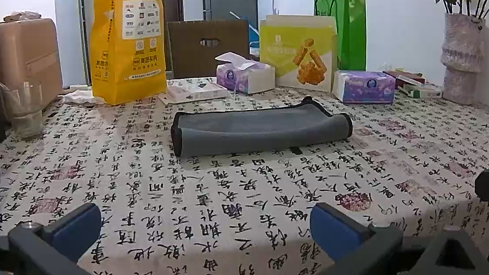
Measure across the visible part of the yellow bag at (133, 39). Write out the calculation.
True span ≈ 19.4 cm
Opposite edges: (89, 41), (164, 38)
Apparent span = √((164 - 89)² + (41 - 38)²) = 75 px
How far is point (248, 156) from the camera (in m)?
0.483
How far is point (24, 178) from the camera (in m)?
0.433
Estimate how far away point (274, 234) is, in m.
0.308
